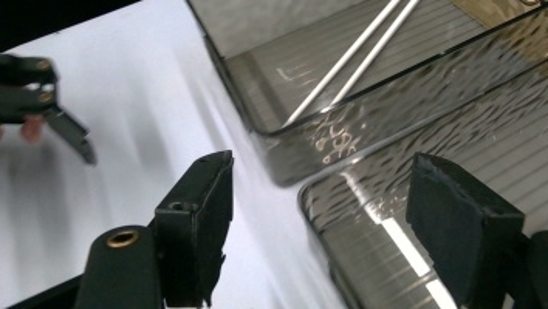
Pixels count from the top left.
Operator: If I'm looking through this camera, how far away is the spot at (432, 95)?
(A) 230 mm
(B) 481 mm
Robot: A
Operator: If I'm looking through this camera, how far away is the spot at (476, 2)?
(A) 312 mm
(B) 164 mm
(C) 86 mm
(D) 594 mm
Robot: A
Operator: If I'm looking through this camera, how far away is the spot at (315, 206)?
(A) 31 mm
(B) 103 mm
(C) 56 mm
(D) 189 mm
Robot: D
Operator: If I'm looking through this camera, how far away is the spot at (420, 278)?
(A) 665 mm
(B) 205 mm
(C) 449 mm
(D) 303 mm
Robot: B
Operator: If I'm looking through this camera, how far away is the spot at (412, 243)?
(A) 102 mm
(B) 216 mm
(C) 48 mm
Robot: B
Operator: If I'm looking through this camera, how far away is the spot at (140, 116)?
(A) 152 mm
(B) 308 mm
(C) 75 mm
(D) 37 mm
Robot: B
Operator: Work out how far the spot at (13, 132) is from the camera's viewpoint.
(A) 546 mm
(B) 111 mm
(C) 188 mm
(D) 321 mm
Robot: D
